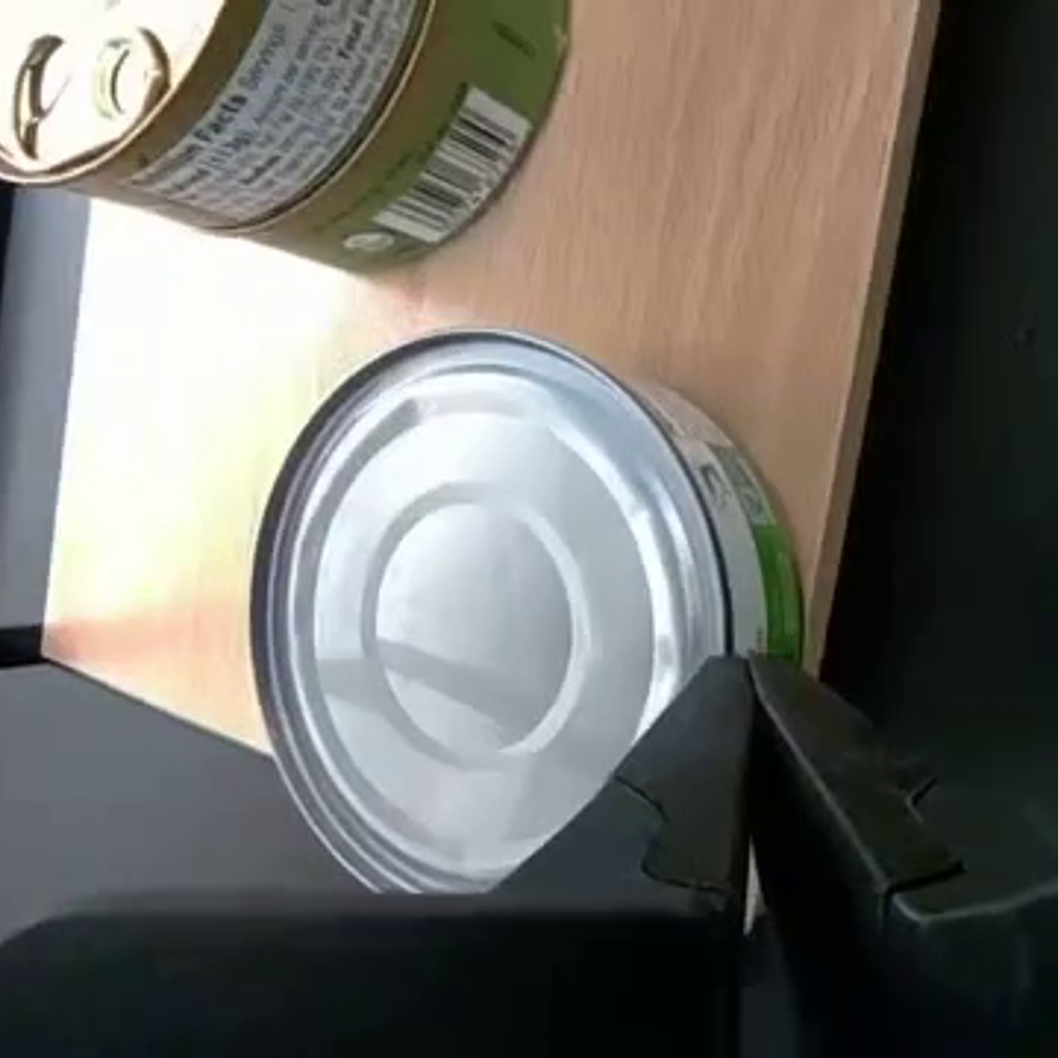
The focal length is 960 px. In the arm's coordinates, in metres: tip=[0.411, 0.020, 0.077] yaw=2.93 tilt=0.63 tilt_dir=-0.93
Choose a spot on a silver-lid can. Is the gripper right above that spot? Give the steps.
Silver-lid can: pixel (492, 615)
Spot straight below the gripper: (930, 657)
Offset right in the picture: about -0.045 m
Offset up in the picture: about 0.010 m
Picture right, in the arm's axes = (cos(yaw), sin(yaw)) = (cos(2.93), sin(2.93)) = (-0.978, 0.210)
Picture up, in the arm's axes = (-sin(yaw), cos(yaw)) = (-0.210, -0.978)
Move = offset right * picture right + offset up * picture up = -0.045 * (-0.978, 0.210) + 0.010 * (-0.210, -0.978) = (0.042, -0.019) m
Goal = tip + move = (0.411, 0.020) + (0.042, -0.019) = (0.453, 0.001) m
Distance to move = sqrt(0.042^2 + (-0.019)^2) = 0.046 m
Lined up (within 0.02 m)? 0.046 >= 0.02, so no
